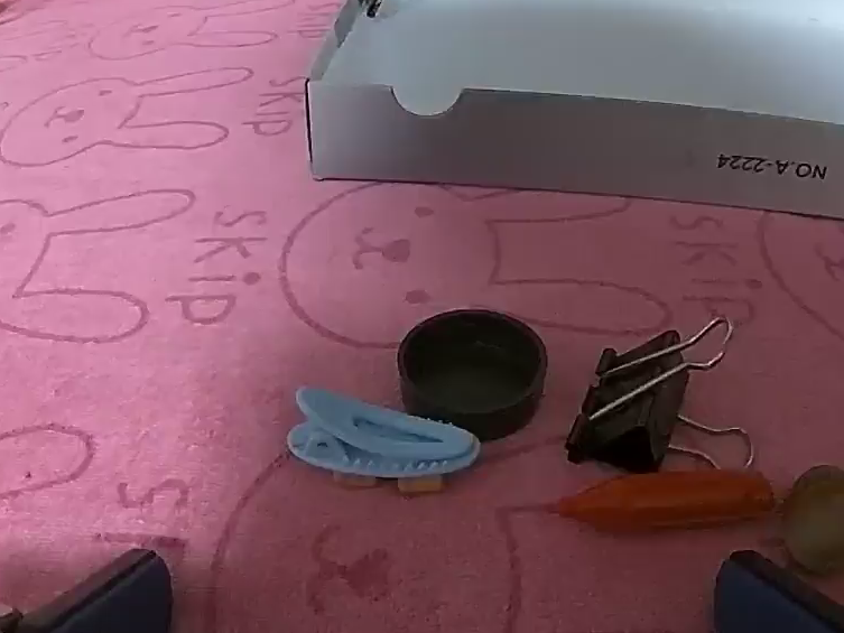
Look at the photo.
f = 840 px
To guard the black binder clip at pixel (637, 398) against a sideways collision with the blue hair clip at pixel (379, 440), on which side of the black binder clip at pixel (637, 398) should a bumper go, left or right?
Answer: Left.
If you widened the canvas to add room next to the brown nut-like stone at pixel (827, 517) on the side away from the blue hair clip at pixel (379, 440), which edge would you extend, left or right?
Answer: Right.
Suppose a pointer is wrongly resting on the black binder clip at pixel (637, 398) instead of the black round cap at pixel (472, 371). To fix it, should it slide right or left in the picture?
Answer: Left.
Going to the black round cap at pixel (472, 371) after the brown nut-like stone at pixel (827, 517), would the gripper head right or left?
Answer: Left.
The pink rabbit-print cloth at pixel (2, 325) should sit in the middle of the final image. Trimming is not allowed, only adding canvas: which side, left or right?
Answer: Left.
